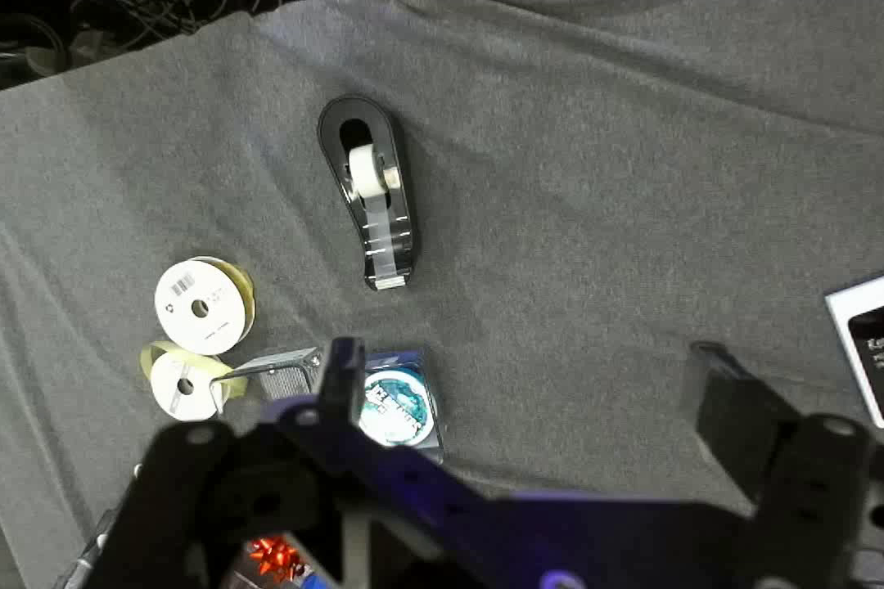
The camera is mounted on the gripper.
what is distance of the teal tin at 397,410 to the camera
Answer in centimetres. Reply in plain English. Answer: The camera sees the teal tin at 397,410 at a depth of 55.5 centimetres.
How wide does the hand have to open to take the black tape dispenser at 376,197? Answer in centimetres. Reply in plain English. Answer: Measured across, the black tape dispenser at 376,197 comes to 5.7 centimetres.
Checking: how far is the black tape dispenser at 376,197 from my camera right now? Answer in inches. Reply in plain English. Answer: Seen from the camera, the black tape dispenser at 376,197 lies at a depth of 20.2 inches.
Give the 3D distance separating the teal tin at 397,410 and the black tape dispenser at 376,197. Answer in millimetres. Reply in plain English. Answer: Between the teal tin at 397,410 and the black tape dispenser at 376,197, the distance is 195 millimetres.
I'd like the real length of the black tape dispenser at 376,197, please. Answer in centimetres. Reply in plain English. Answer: A ruler laid along the black tape dispenser at 376,197 would read about 17.0 centimetres.
